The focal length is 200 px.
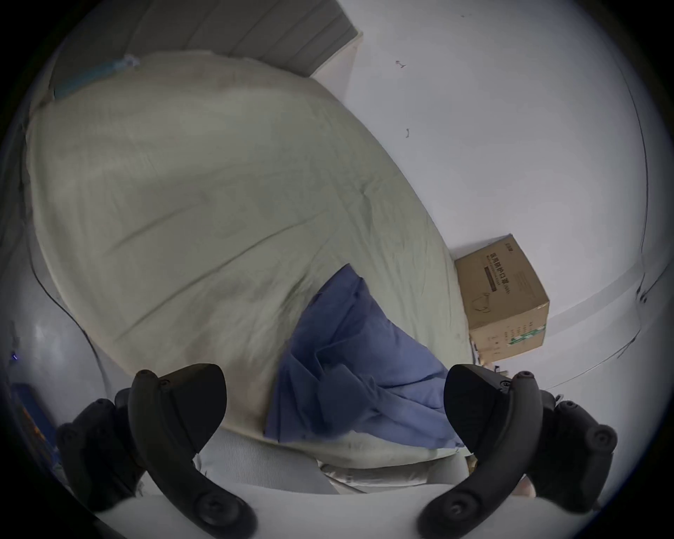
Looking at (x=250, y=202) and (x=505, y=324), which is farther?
(x=505, y=324)

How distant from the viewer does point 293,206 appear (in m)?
0.22

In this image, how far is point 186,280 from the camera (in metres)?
0.10

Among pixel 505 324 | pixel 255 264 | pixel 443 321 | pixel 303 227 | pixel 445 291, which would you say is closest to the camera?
pixel 255 264

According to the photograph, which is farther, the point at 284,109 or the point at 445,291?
the point at 445,291

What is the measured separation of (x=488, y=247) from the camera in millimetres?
1135

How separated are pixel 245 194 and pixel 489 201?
133.5 cm

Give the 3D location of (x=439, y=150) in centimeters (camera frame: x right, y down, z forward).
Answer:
(55.1, -65.0, 86.3)

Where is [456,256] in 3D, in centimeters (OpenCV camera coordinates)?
(86.2, -9.9, 128.0)

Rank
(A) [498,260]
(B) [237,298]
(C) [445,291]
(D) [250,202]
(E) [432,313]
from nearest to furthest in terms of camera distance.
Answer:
(B) [237,298] → (D) [250,202] → (E) [432,313] → (C) [445,291] → (A) [498,260]

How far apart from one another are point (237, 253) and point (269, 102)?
33.6 cm

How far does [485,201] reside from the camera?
0.96m

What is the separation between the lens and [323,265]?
214 mm

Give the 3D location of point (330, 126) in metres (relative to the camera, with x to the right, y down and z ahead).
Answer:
(-0.019, -0.383, 0.442)

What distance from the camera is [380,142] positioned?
3.039 ft

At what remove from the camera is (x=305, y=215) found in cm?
22.5

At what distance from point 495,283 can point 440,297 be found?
71.6 centimetres

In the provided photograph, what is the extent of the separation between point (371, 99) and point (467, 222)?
0.93 meters

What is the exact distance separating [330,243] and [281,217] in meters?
0.07

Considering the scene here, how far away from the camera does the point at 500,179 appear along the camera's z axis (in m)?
0.83

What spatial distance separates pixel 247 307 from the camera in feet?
0.43

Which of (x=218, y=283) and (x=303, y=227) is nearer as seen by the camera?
(x=218, y=283)

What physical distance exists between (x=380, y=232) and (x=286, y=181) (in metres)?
0.21
